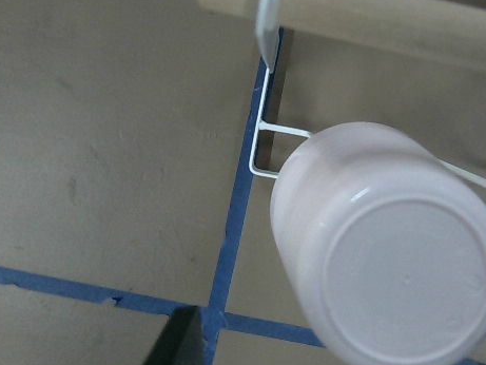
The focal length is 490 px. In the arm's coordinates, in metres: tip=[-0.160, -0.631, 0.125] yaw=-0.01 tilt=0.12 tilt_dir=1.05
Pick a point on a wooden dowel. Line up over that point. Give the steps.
Wooden dowel: at (414, 16)
Going straight down, the gripper lands at: (347, 314)
Offset right in the image ≈ 0.010 m
Offset up in the image ≈ 0.083 m
Image right, in the arm's axes = (cos(yaw), sin(yaw)) = (cos(-0.01), sin(-0.01)) = (1.000, -0.010)
Image up, in the arm's axes = (-sin(yaw), cos(yaw)) = (0.010, 1.000)
Move = offset right * image right + offset up * image up = 0.010 * (1.000, -0.010) + 0.083 * (0.010, 1.000) = (0.011, 0.083) m
Goal = tip + move = (-0.160, -0.631) + (0.011, 0.083) = (-0.149, -0.548) m
Length of the move = sqrt(0.011^2 + 0.083^2) = 0.084 m
Lined up already (within 0.02 m)? 0.084 >= 0.02, so no
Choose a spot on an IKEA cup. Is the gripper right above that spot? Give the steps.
IKEA cup: at (393, 292)
Going straight down, the gripper lands at: (347, 314)
Offset right in the image ≈ 0.009 m
Offset up in the image ≈ 0.018 m
Image right, in the arm's axes = (cos(yaw), sin(yaw)) = (cos(-0.01), sin(-0.01)) = (1.000, -0.010)
Image up, in the arm's axes = (-sin(yaw), cos(yaw)) = (0.010, 1.000)
Move = offset right * image right + offset up * image up = 0.009 * (1.000, -0.010) + 0.018 * (0.010, 1.000) = (0.009, 0.018) m
Goal = tip + move = (-0.160, -0.631) + (0.009, 0.018) = (-0.151, -0.613) m
Length of the move = sqrt(0.009^2 + 0.018^2) = 0.02012 m
Lined up (within 0.02 m)? 0.02012 >= 0.02, so no
